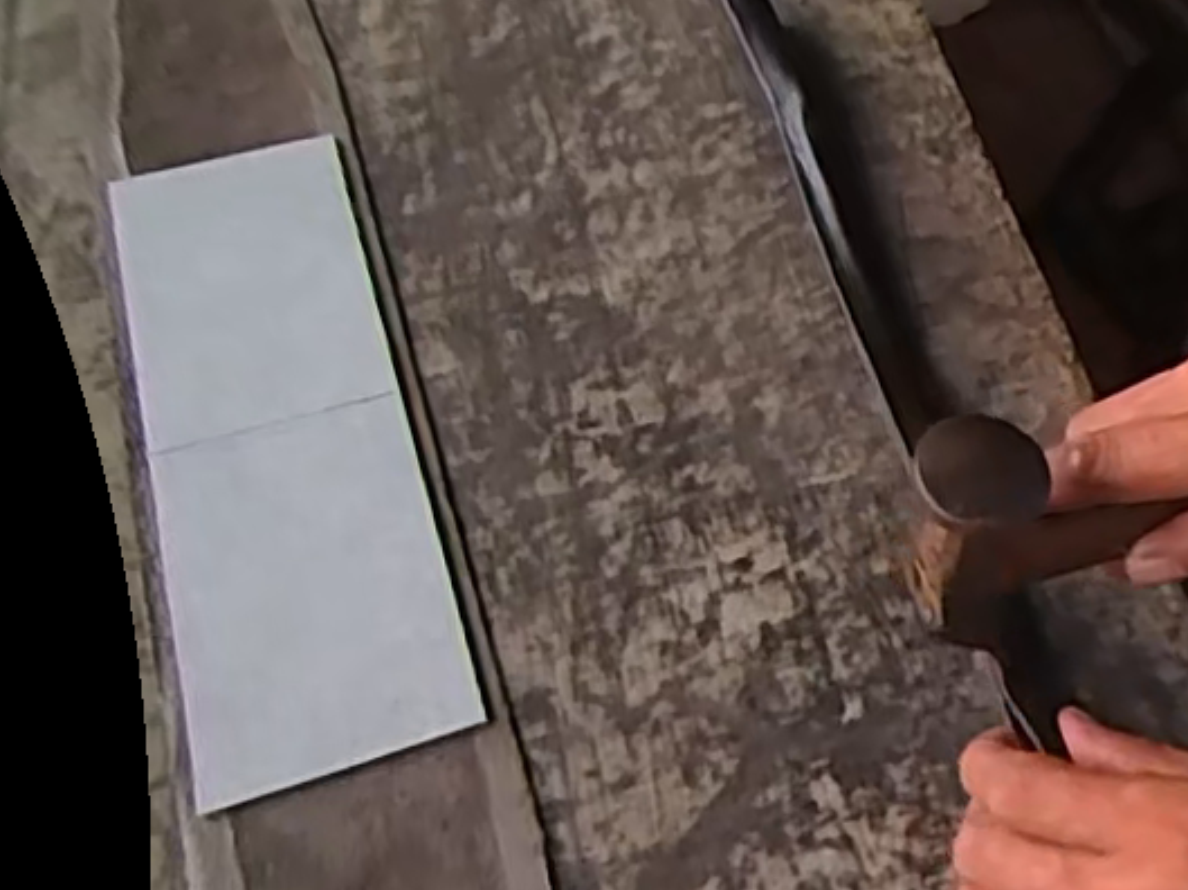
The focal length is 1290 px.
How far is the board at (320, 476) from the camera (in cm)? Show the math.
Endpoints: (205, 160), (346, 771)
True size ≈ 21.5 cm
Size in the image = √((346 - 205)² + (771 - 160)²) = 627 px
Distance = focal length × true size / size in the image = 1290 × 21.5 / 627 = 44.2 cm
